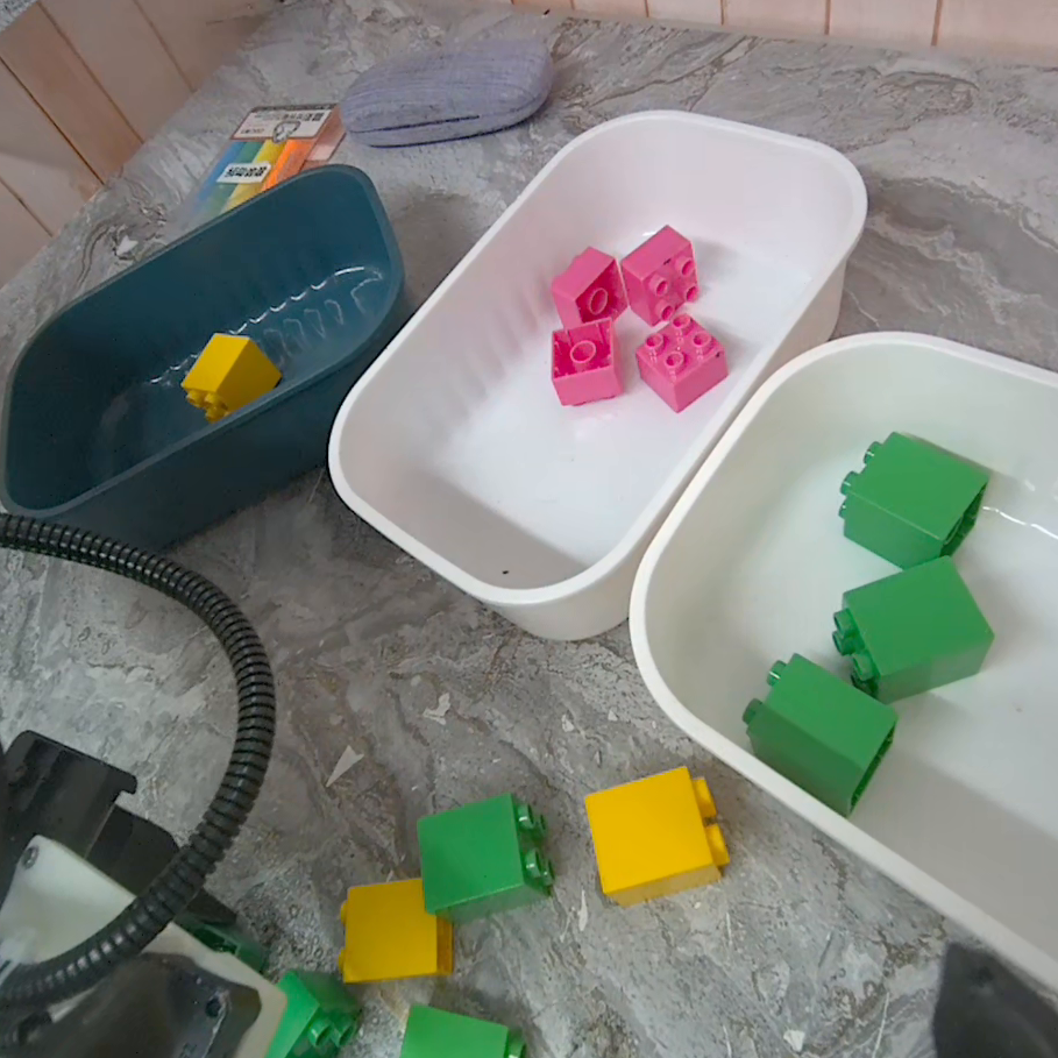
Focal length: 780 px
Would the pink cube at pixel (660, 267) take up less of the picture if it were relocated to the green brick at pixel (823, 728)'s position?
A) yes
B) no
B) no
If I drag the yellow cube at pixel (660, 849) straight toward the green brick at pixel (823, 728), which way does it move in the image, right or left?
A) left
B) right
B) right
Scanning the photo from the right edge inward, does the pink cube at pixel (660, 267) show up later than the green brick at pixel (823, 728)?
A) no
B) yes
B) yes
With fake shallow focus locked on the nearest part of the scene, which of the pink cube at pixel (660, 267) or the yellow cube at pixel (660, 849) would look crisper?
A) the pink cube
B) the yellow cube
B) the yellow cube
